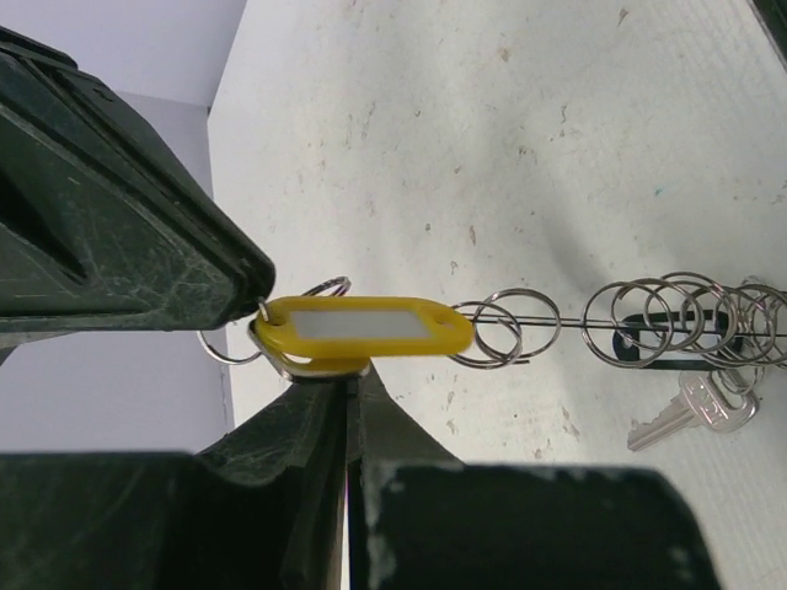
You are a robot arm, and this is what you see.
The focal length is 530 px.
If the silver key at (702, 406) had been mistakenly moved to exactly where the yellow tag at (319, 326) is, which way would it need to go back in the image, right or left? Answer: Right.
Suppose a toss meant for the silver key at (702, 406) hit the yellow tag at (319, 326) instead. Did it go wide to the right or left of the target, as seen by the camera? Answer: Left.
In a depth map from this camera where larger values mean farther, would the yellow tag at (319, 326) have a smaller value than the silver key at (702, 406)? Answer: Yes.
